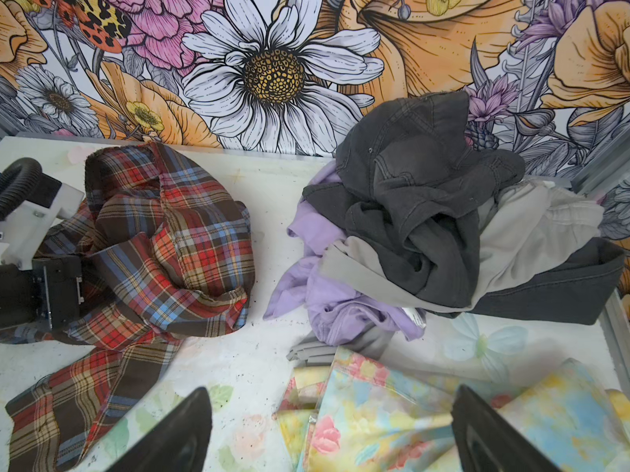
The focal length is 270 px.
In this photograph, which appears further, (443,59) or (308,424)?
(443,59)

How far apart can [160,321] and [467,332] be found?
37.9 cm

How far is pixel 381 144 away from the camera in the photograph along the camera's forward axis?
0.415 meters

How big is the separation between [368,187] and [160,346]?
342 mm

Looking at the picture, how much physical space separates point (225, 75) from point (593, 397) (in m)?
0.620

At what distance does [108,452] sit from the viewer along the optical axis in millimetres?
317

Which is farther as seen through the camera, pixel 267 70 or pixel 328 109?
pixel 328 109

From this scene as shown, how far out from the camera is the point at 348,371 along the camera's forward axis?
0.930ft

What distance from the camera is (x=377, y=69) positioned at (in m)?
0.393

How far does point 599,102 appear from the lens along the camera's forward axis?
36.6 centimetres

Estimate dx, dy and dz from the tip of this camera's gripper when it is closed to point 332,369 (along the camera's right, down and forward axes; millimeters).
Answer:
(15, 83, 193)

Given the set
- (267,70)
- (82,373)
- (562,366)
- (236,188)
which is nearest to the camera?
(562,366)

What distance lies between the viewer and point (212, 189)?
347mm

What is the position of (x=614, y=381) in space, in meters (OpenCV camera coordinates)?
(0.378, 0.170, 0.299)

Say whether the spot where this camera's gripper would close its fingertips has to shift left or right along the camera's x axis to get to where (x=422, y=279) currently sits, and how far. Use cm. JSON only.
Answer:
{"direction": "right", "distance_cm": 10.2}

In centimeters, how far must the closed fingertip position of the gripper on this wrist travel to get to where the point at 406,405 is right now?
21.5

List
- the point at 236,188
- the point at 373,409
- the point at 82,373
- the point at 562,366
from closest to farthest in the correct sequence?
the point at 373,409
the point at 562,366
the point at 82,373
the point at 236,188

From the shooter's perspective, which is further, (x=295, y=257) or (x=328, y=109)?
(x=328, y=109)

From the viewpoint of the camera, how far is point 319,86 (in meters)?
0.431

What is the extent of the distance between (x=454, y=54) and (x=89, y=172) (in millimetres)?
482

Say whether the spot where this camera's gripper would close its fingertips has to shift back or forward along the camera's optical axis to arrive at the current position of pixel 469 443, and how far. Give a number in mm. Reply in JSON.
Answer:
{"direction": "back", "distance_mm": 17}

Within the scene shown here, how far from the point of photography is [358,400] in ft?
0.858

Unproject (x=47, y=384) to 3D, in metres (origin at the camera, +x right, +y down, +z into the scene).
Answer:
(-0.345, 0.180, 0.356)

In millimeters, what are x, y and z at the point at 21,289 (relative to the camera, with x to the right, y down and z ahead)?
(-269, 46, 259)

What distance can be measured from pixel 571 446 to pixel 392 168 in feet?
1.048

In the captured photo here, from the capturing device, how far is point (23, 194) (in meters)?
0.272

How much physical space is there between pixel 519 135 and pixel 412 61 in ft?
0.732
